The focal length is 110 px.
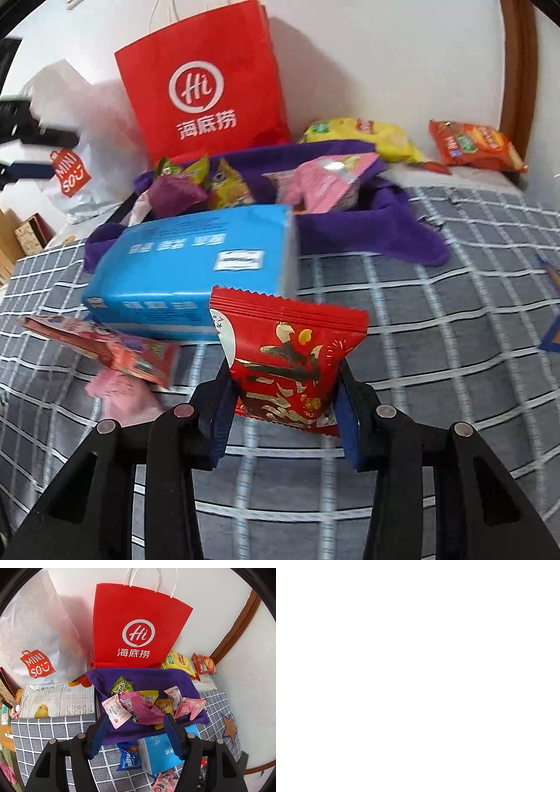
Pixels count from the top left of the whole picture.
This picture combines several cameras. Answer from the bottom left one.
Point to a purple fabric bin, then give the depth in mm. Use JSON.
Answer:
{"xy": [155, 676], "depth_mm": 365}

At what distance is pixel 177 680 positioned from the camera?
380 millimetres

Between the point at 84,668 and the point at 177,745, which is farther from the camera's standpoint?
the point at 84,668

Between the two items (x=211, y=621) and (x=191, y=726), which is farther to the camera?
(x=211, y=621)

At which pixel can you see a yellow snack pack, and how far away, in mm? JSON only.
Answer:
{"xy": [179, 663], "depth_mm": 412}

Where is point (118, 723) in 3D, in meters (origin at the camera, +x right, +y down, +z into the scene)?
(-0.041, 0.085, 0.238)

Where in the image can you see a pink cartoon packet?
[164, 781]

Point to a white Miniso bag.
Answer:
(38, 636)

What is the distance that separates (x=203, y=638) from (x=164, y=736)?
0.501 metres

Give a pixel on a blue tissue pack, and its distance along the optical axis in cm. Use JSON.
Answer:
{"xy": [160, 750], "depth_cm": 18.6}

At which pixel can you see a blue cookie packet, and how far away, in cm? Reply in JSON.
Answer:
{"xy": [128, 755], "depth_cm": 19.8}

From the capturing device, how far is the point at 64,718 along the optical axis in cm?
21.3

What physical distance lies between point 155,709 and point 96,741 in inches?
7.28

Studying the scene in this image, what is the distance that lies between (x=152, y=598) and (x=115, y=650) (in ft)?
0.542

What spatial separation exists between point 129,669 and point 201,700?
0.815 feet

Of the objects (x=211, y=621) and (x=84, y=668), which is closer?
(x=84, y=668)

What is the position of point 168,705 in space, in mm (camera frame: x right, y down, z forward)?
(85, 45, 262)

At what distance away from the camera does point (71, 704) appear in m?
0.250

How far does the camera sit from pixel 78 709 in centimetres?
24.9

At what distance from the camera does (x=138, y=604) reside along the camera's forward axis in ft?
0.561

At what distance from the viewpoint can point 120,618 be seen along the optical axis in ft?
0.631

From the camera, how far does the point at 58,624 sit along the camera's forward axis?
141 mm

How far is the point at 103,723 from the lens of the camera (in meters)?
0.096
